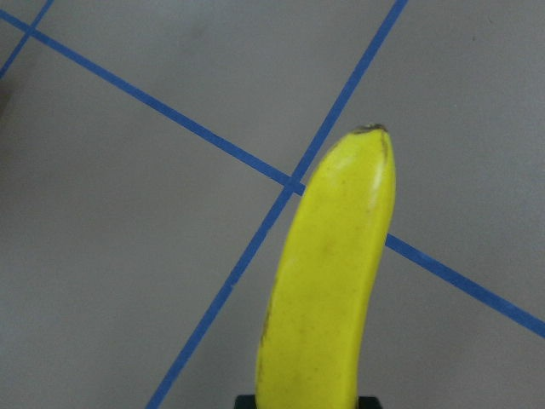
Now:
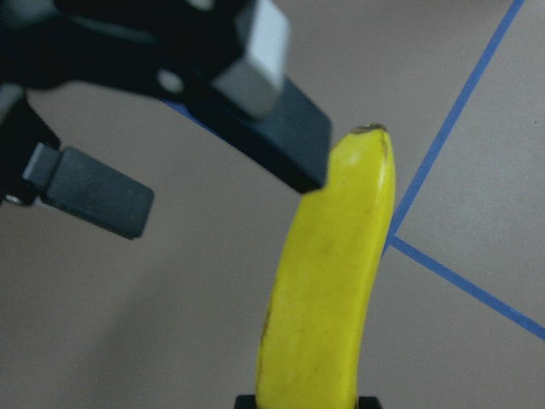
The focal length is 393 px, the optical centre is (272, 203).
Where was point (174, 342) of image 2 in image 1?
[103, 286]
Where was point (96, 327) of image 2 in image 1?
[50, 274]
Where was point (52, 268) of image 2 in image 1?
[22, 228]
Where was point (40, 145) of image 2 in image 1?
out of view
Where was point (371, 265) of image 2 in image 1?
moved
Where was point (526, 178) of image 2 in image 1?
[455, 107]
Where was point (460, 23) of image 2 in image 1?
out of view
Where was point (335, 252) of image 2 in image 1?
moved
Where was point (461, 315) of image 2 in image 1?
hidden
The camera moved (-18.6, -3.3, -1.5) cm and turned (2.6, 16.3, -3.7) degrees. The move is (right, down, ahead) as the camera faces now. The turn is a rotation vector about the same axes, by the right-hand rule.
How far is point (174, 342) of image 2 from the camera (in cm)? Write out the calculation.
Match in image 1: (103, 286)
Lens distortion: small
Corrected for the turn = (103, 286) rotated by (-2.6, -16.3, 3.7) degrees = (-63, 306)
Shift in x = -63 - 174 = -237 px
Pixels from centre = -63 - 272 = -335 px
Depth = (focal length · move right - pixels from centre · move ahead) / shift = (393 · (-18.6) - (-335) · (-1.5)) / (-237) = (-7309.8 - 502.5) / (-237) = -7812.3 / (-237) = 33.0 cm
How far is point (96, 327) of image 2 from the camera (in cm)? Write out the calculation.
Match in image 1: (50, 274)
Lens distortion: small
Corrected for the turn = (50, 274) rotated by (-2.6, -16.3, 3.7) degrees = (-142, 290)
Shift in x = -142 - 96 = -238 px
Pixels from centre = -142 - 272 = -414 px
Depth = (focal length · move right - pixels from centre · move ahead) / shift = (393 · (-18.6) - (-414) · (-1.5)) / (-238) = (-7309.8 - 621) / (-238) = -7930.8 / (-238) = 33.3 cm
